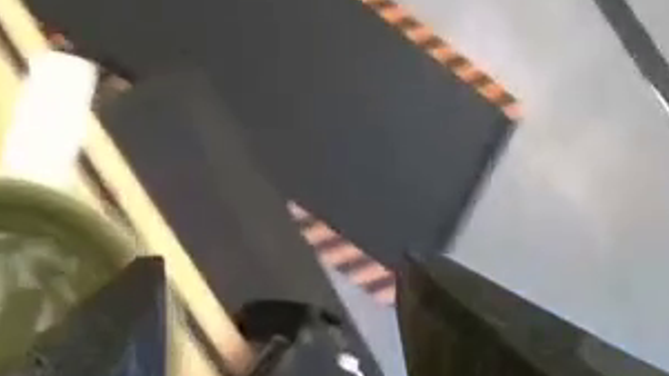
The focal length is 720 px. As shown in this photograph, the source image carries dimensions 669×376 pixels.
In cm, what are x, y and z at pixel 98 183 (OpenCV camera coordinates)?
(-9.9, -0.2, 29.4)

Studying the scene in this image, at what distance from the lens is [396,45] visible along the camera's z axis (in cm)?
144.5

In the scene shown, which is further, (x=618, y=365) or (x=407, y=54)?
(x=407, y=54)

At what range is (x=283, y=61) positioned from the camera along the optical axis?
1.329m

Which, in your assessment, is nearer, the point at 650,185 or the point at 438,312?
the point at 438,312

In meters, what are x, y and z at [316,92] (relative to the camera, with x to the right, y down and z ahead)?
(-0.037, -0.177, 1.352)

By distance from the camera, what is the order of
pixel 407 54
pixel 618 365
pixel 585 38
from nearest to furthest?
1. pixel 618 365
2. pixel 407 54
3. pixel 585 38

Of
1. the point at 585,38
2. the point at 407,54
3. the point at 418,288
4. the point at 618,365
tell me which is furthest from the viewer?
the point at 585,38

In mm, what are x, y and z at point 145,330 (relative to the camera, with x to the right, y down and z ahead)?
(-22, 16, 82)

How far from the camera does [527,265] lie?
1.547 meters

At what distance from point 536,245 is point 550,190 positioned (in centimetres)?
11.9

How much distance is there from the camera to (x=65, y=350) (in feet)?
0.230

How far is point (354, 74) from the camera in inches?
54.88

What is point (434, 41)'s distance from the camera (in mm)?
1489

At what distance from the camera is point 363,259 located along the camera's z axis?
1352 millimetres

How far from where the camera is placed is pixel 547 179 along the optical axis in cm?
158.0

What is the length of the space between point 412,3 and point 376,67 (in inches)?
6.60

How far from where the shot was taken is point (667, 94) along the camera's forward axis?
1.718 m

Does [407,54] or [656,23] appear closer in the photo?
[407,54]

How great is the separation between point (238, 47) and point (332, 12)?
209mm

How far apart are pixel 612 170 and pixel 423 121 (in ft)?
1.516

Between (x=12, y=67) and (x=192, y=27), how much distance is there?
3.421 ft

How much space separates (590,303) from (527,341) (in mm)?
1614
